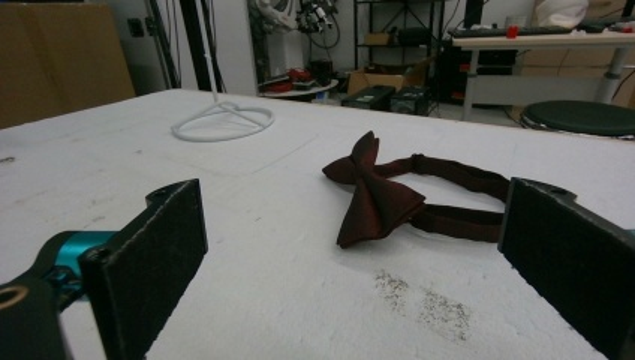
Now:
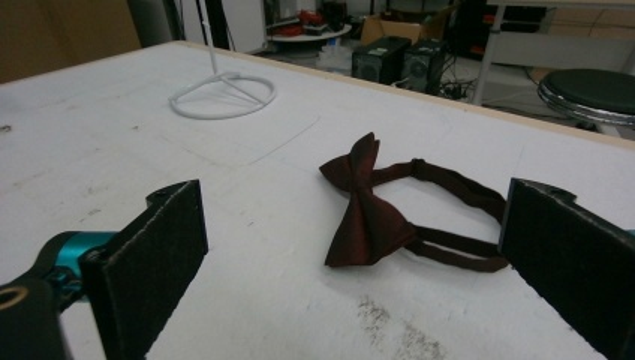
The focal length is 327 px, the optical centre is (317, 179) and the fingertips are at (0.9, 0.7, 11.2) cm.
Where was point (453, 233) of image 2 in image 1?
[461, 207]
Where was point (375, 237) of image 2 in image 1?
[384, 212]
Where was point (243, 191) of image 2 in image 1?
[248, 193]
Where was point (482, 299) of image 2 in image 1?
[500, 264]
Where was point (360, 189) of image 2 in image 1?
[365, 174]
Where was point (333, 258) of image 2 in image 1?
[344, 236]
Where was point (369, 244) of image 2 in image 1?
[380, 219]
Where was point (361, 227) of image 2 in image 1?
[370, 205]
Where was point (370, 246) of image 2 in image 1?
[381, 221]
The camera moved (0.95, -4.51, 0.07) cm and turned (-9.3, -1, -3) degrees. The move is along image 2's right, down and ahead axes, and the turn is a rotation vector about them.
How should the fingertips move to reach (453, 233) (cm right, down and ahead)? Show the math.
Same point in image 1: (461, 207)
Lens distortion: small
Corrected for the turn = (461, 207) rotated by (9.3, 1, 3) degrees = (467, 162)
Shift in y = 162 − 233 = -71 px
Pixels from centre = 162 − 179 = -17 px
Depth = (focal length × move down − pixels from centre × move ahead) / shift = (327 × (-4.51) − (-17) × 0.07) / (-71) = (-1474.77 − (-1.19)) / (-71) = -1473.58 / (-71) = 20.8 cm
Right of the camera = (x − centre x) × depth / focal length = (453 − 317) × 20.8 / 327 = 8.7 cm
Down from the camera = (y − centre y) × depth / focal length = (233 − 179) × 20.8 / 327 = 3.4 cm
Offset = (right, down, depth) − fingertips = (8.7, 3.4, 20.8) − (0.9, 0.7, 11.2) = (7.8, 2.7, 9.6) cm
Between the fingers? no
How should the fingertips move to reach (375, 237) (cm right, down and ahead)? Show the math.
Same point in image 1: (384, 212)
Lens distortion: small
Corrected for the turn = (384, 212) rotated by (9.3, 1, 3) degrees = (389, 162)
Shift in y = 162 − 237 = -75 px
Pixels from centre = 162 − 179 = -17 px
Depth = (focal length × move down − pixels from centre × move ahead) / shift = (327 × (-4.51) − (-17) × 0.07) / (-75) = (-1474.77 − (-1.19)) / (-75) = -1473.58 / (-75) = 19.6 cm
Right of the camera = (x − centre x) × depth / focal length = (375 − 317) × 19.6 / 327 = 3.5 cm
Down from the camera = (y − centre y) × depth / focal length = (237 − 179) × 19.6 / 327 = 3.5 cm
Offset = (right, down, depth) − fingertips = (3.5, 3.5, 19.6) − (0.9, 0.7, 11.2) = (2.6, 2.8, 8.4) cm
Between the fingers? no
